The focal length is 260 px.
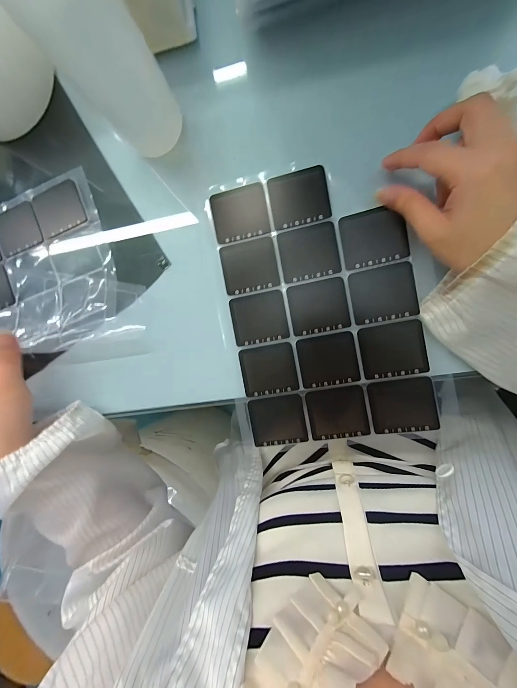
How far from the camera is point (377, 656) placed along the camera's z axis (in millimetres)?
148

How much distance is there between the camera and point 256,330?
266 millimetres

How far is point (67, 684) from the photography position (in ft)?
0.605

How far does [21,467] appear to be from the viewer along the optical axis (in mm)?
234

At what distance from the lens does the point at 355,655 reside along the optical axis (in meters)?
0.149

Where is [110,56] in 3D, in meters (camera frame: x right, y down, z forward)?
(-0.104, -0.201, 0.183)

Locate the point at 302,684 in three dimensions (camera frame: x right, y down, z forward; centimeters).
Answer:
(2.5, 19.0, 14.6)

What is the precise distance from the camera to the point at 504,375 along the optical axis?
220mm

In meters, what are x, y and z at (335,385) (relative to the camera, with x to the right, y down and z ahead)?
(0.076, 0.041, 0.257)

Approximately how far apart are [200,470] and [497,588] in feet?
1.610

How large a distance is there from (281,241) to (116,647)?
1.181ft

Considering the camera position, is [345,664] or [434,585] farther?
[434,585]

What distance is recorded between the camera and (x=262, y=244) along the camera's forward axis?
26.2cm

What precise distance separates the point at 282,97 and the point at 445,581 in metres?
0.490

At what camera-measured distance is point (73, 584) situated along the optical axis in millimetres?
284

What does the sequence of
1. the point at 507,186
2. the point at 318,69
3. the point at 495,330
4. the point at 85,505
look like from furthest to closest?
the point at 318,69, the point at 85,505, the point at 495,330, the point at 507,186

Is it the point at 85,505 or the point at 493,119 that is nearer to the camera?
the point at 493,119

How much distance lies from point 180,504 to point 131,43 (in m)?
0.560

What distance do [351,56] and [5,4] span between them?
0.322 m

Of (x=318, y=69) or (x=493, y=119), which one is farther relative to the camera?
(x=318, y=69)

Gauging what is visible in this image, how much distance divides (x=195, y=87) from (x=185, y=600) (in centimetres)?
50.0

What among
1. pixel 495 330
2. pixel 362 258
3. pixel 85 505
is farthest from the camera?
pixel 85 505

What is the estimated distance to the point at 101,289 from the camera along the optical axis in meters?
0.287
